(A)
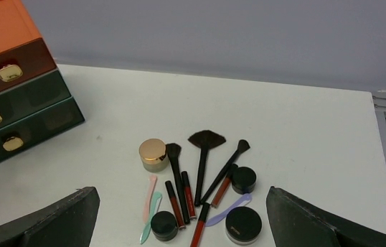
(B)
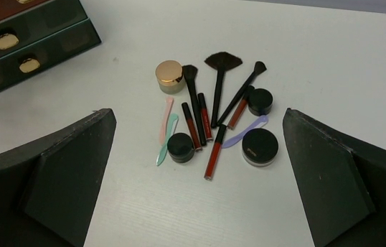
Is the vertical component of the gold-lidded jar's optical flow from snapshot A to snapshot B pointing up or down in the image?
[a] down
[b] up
b
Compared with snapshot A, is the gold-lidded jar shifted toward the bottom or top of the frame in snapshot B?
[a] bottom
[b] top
b
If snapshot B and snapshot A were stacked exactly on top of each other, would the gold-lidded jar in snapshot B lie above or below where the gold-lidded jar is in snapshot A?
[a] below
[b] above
b
